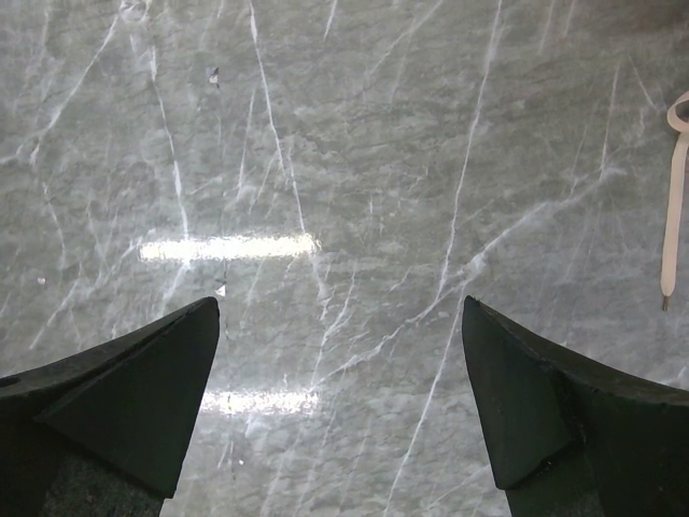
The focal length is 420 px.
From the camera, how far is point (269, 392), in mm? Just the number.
388
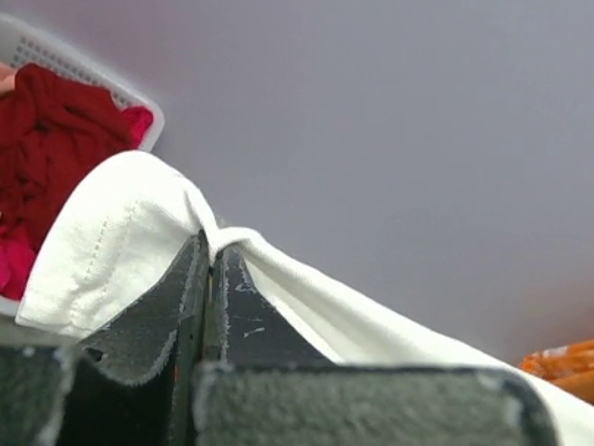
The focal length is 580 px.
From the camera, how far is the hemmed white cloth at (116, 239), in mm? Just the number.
166
